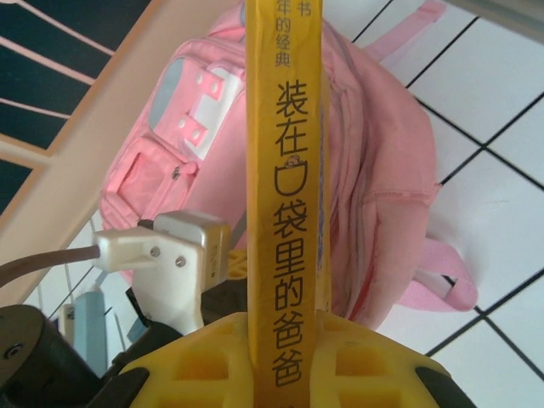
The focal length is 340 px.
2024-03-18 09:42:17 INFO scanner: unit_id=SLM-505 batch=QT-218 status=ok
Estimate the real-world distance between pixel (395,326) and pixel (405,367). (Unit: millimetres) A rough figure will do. Approx. 256 millimeters.
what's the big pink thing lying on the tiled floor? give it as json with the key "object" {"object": "backpack"}
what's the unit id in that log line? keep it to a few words SLM-505
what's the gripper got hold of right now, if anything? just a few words a yellow book
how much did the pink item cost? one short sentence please i can't tell its price from the photo.
